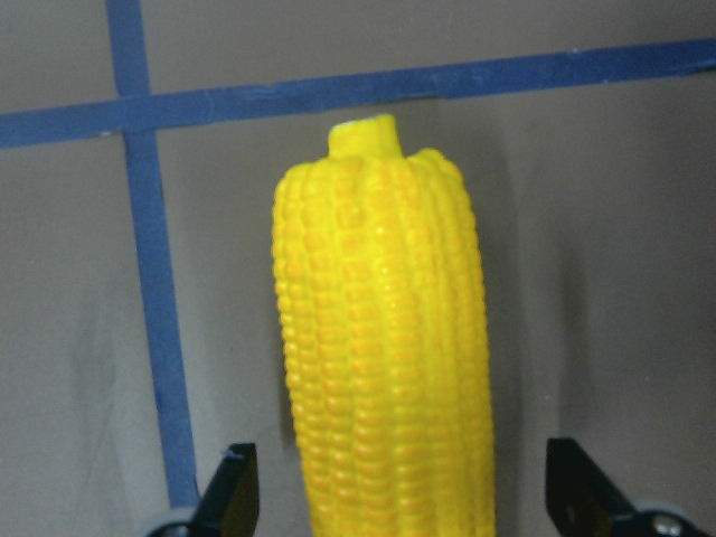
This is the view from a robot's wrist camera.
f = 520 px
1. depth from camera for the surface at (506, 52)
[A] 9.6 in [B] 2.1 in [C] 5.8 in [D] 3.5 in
C
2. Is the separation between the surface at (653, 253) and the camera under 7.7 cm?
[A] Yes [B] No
B
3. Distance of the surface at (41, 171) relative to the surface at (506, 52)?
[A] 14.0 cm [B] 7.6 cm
A
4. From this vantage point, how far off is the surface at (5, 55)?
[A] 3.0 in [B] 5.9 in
B
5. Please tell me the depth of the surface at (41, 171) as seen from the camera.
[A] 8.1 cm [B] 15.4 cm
B
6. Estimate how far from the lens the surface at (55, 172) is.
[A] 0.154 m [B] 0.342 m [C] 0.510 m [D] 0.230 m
A
